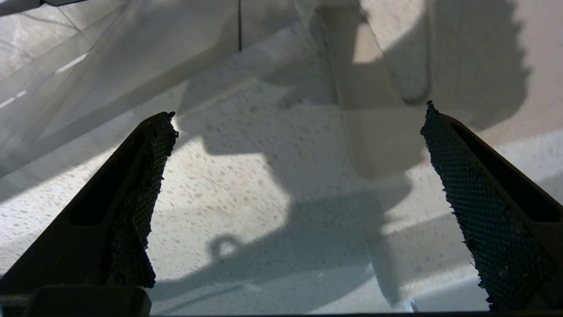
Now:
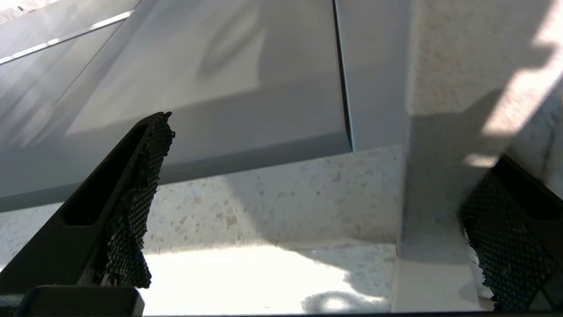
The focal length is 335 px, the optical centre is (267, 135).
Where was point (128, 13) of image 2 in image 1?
[84, 55]
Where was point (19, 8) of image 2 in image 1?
out of view
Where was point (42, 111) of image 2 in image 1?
[13, 139]
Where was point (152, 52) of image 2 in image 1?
[104, 72]
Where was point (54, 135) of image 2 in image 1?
[24, 148]
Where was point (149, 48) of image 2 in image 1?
[102, 71]
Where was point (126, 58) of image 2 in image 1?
[83, 83]
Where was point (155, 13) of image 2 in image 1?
[107, 49]
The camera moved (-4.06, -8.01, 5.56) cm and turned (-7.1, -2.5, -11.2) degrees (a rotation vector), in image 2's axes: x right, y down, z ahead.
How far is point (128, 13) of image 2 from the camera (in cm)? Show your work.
Same point in image 1: (84, 55)
Lens distortion: small
With the camera's turn undone = (84, 55) rotated by (7.1, 2.5, 11.2) degrees = (118, -22)
Disparity in y = -22 − 13 = -35 px
Pixels from centre = -22 − 135 = -157 px
Depth = (focal length × move down − pixels from centre × move ahead) ÷ disparity = (335 × (-8.01) − (-157) × 5.56) ÷ (-35) = (-2683.35 − (-872.92)) ÷ (-35) = -1810.43 ÷ (-35) = 51.7 cm
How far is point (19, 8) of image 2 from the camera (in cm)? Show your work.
Same point in image 1: out of view, so can't triangulate
Depth ≈ 95.2 cm
